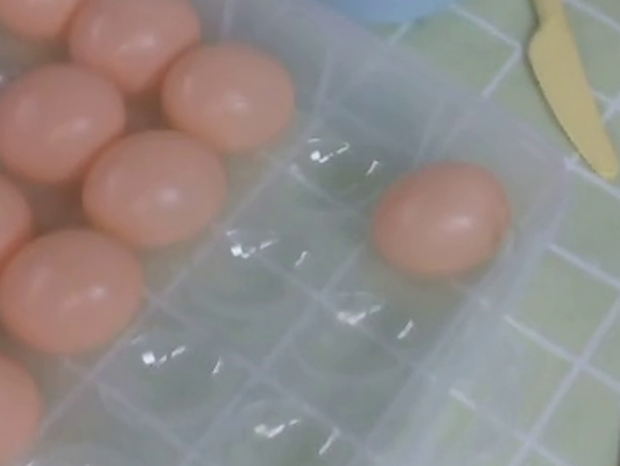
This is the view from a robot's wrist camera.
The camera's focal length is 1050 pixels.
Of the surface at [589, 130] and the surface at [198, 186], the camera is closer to the surface at [198, 186].
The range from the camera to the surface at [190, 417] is 15 inches.
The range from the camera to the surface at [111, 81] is 17 inches.
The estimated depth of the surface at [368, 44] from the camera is 16 inches.
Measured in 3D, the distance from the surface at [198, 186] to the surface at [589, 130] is 7 inches.
